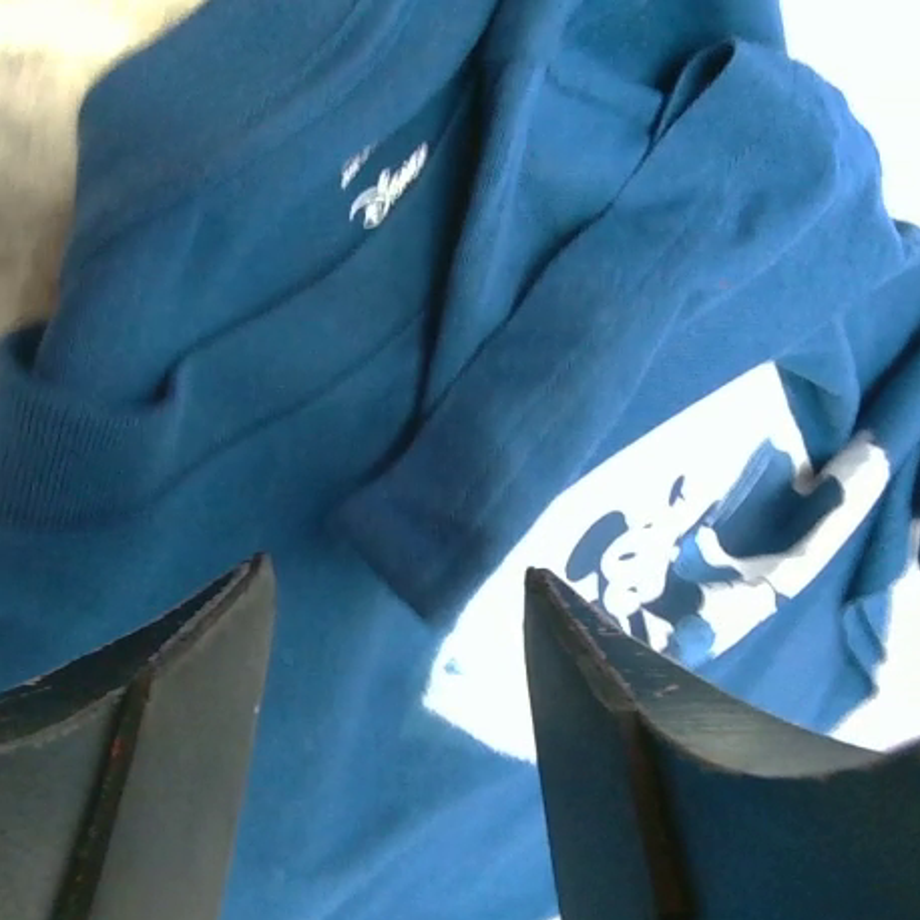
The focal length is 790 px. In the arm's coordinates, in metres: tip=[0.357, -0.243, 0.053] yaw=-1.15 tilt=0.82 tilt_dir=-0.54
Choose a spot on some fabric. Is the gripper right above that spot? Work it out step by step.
Fabric: at (463, 292)
Going straight down, the gripper lands at: (297, 514)
Gap right in the image ≈ 0.035 m
Gap up in the image ≈ 0.047 m
Image right, in the arm's axes = (cos(yaw), sin(yaw)) = (cos(-1.15), sin(-1.15)) = (0.408, -0.913)
Image up, in the arm's axes = (-sin(yaw), cos(yaw)) = (0.913, 0.408)
Move = gap right × image right + gap up × image up = 0.035 × (0.408, -0.913) + 0.047 × (0.913, 0.408) = (0.057, -0.013) m
Goal = tip + move = (0.357, -0.243) + (0.057, -0.013) = (0.414, -0.256) m
Distance to move = √(0.057² + (-0.013)²) = 0.058 m
Lined up (within 0.02 m)? 0.058 ≥ 0.02, so no
